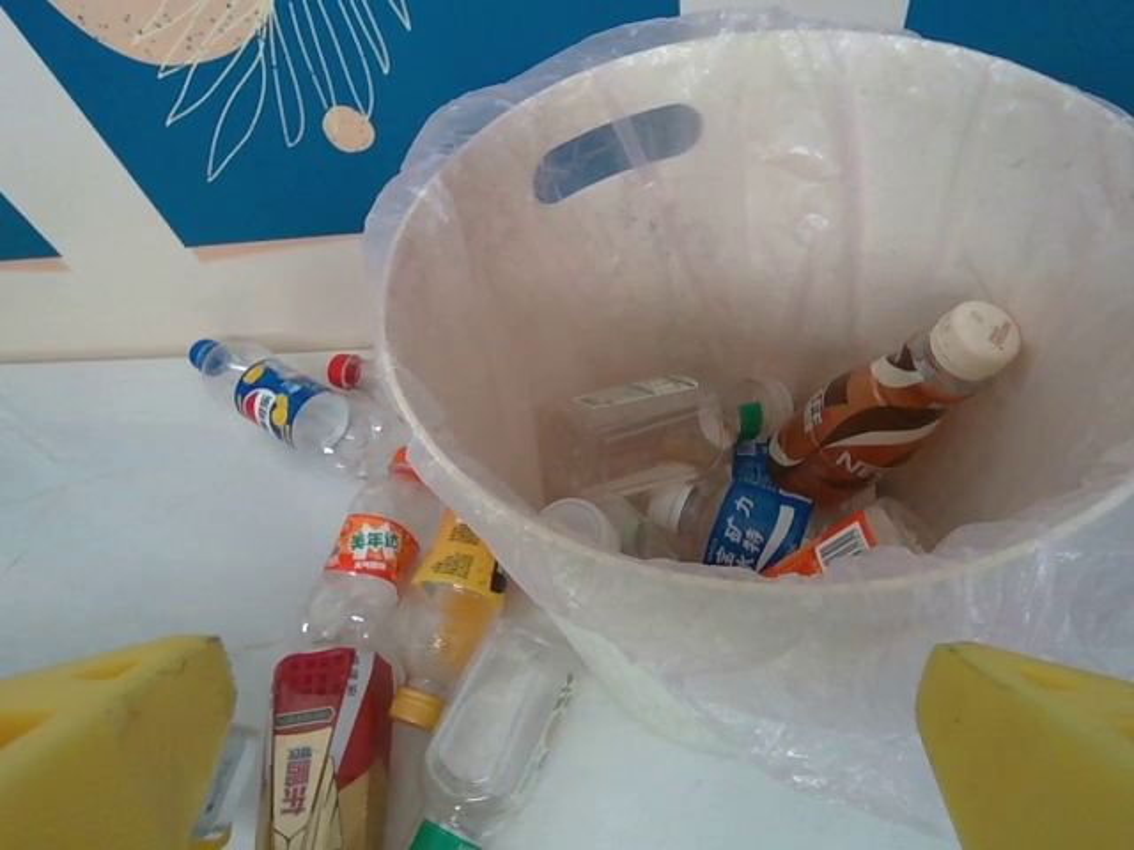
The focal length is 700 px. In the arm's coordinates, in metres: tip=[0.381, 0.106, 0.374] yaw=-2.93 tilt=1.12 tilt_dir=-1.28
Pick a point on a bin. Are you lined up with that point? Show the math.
Bin: at (730, 193)
Spot straight below the gripper: below the image
Offset right in the image ≈ 0.063 m
Offset up in the image ≈ 0.285 m
Image right, in the arm's axes = (cos(yaw), sin(yaw)) = (cos(-2.93), sin(-2.93)) = (-0.978, -0.210)
Image up, in the arm's axes = (-sin(yaw), cos(yaw)) = (0.210, -0.978)
Move = offset right × image right + offset up × image up = 0.063 × (-0.978, -0.210) + 0.285 × (0.210, -0.978) = (-0.002, -0.292) m
New position = tip + move = (0.381, 0.106) + (-0.002, -0.292) = (0.379, -0.186) m
Distance to move = √((-0.002)² + (-0.292)²) = 0.292 m
Lined up (within 0.02 m)? 0.292 ≥ 0.02, so no
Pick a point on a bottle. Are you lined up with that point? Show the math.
Bottle: at (872, 417)
Spot straight below the gripper: below the image
Offset right in the image ≈ 0.123 m
Offset up in the image ≈ 0.188 m
Image right, in the arm's axes = (cos(yaw), sin(yaw)) = (cos(-2.93), sin(-2.93)) = (-0.978, -0.210)
Image up, in the arm's axes = (-sin(yaw), cos(yaw)) = (0.210, -0.978)
Move = offset right × image right + offset up × image up = 0.123 × (-0.978, -0.210) + 0.188 × (0.210, -0.978) = (-0.081, -0.210) m
New position = tip + move = (0.381, 0.106) + (-0.081, -0.210) = (0.300, -0.104) m
Distance to move = √((-0.081)² + (-0.210)²) = 0.225 m
Lined up (within 0.02 m)? 0.225 ≥ 0.02, so no
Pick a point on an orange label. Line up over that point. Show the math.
Orange label: at (376, 548)
Spot straight below the gripper: below the image
Offset right in the image ≈ -0.179 m
Offset up in the image ≈ 0.185 m
Image right, in the arm's axes = (cos(yaw), sin(yaw)) = (cos(-2.93), sin(-2.93)) = (-0.978, -0.210)
Image up, in the arm's axes = (-sin(yaw), cos(yaw)) = (0.210, -0.978)
Move = offset right × image right + offset up × image up = -0.179 × (-0.978, -0.210) + 0.185 × (0.210, -0.978) = (0.214, -0.143) m
New position = tip + move = (0.381, 0.106) + (0.214, -0.143) = (0.595, -0.037) m
Distance to move = √(0.214² + (-0.143)²) = 0.257 m
Lined up to begin with (within 0.02 m)? 0.257 ≥ 0.02, so no
